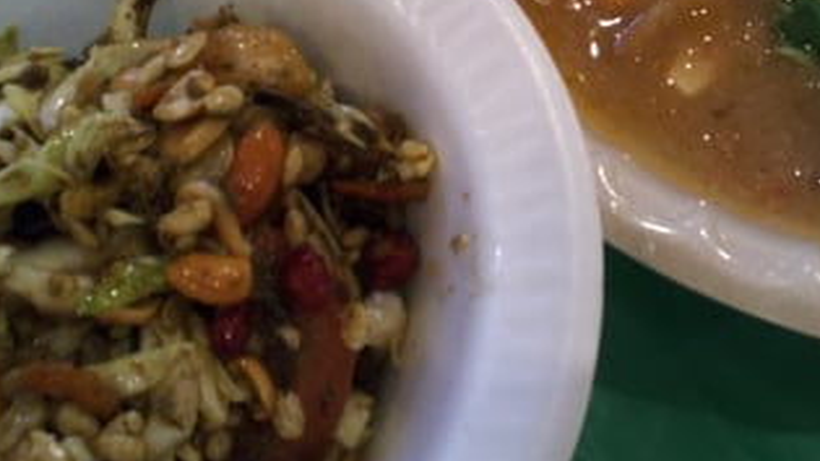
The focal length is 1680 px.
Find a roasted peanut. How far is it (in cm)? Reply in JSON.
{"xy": [212, 277], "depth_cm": 30.1}
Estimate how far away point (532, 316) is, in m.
0.30
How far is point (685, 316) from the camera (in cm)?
38.6
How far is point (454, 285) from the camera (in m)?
0.31
